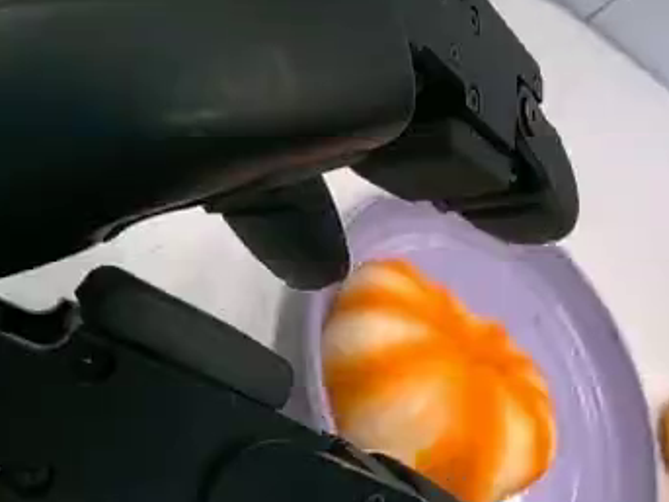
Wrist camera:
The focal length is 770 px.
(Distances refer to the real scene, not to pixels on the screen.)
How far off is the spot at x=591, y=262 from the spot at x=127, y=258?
The distance from the spot at x=127, y=258 to the spot at x=591, y=262 is 28.3 cm.
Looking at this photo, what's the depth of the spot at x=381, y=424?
The spot at x=381, y=424 appears at a camera distance of 25.5 cm.
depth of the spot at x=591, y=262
The estimated depth of the spot at x=591, y=262 from the camera is 44.8 cm.
